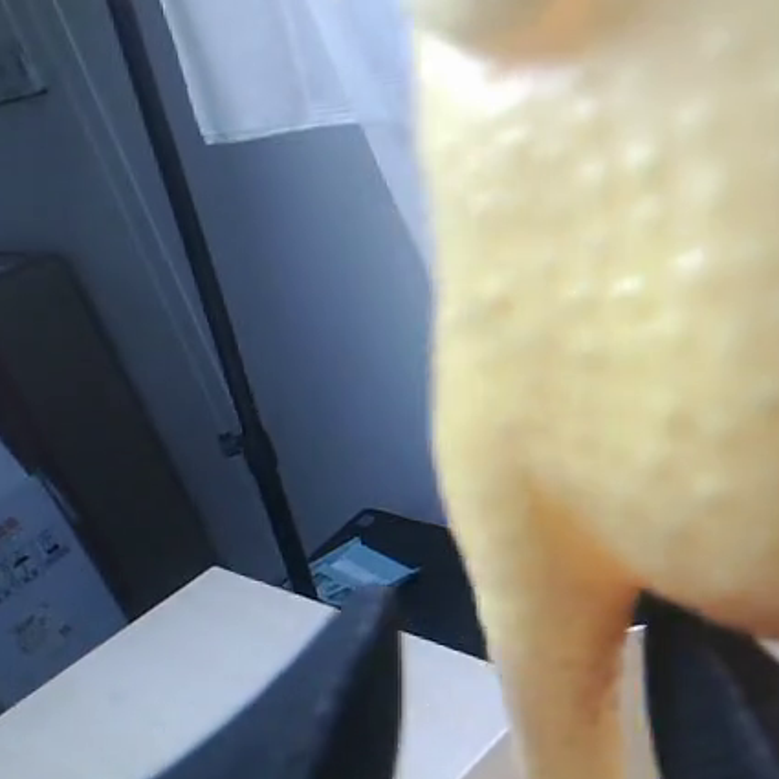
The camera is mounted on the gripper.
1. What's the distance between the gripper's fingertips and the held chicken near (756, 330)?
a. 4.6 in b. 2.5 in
b
